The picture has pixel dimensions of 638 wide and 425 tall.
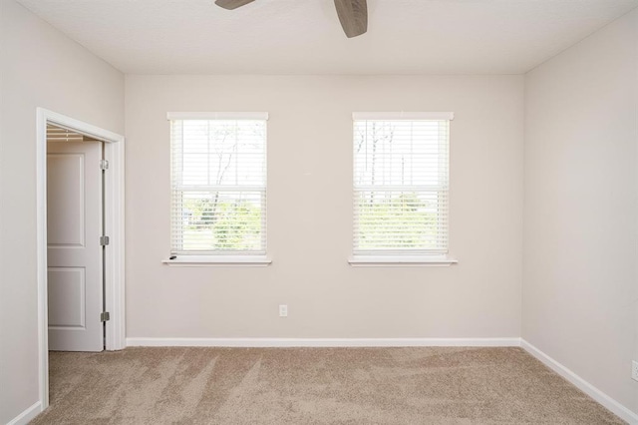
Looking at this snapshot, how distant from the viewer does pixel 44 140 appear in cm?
228

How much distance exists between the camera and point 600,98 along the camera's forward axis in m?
2.41

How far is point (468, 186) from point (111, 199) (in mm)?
3454

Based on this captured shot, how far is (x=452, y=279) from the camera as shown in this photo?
330 cm

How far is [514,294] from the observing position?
10.8ft

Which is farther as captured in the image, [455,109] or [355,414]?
[455,109]

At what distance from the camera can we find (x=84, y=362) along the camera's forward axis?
2951mm

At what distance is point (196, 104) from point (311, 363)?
2.68m

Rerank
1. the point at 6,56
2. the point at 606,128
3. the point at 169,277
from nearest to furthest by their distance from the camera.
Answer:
the point at 6,56
the point at 606,128
the point at 169,277

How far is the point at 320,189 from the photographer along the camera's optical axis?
3.28m

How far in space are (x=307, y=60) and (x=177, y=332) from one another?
9.45 ft

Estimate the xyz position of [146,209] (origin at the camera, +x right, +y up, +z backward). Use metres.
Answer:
(-1.71, 0.03, -3.29)

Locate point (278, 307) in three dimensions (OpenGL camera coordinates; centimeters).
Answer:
(-40, -95, -330)

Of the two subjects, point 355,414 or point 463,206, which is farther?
point 463,206

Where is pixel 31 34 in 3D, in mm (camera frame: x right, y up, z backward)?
(-1903, 1177, -2193)

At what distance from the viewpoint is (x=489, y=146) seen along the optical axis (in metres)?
3.27

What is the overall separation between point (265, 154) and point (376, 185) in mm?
1138

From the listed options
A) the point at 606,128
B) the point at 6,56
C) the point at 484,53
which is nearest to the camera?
the point at 6,56

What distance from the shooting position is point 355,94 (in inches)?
128

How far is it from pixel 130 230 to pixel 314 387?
7.54 ft

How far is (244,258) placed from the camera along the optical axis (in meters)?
3.27

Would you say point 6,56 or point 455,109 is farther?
point 455,109

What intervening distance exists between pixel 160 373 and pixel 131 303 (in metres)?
0.88
